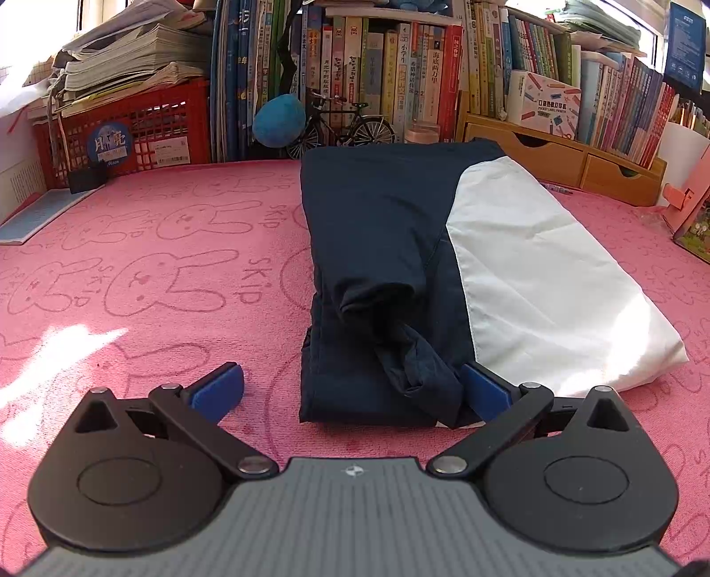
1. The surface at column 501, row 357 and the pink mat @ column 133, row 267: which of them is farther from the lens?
the pink mat @ column 133, row 267
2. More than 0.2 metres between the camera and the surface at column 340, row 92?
yes
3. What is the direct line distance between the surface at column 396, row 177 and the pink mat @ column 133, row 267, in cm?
around 21.6 centimetres
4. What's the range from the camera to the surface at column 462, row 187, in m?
around 0.231 metres
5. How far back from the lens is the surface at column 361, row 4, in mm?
around 346 millimetres
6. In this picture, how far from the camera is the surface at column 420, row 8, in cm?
around 35.8 centimetres
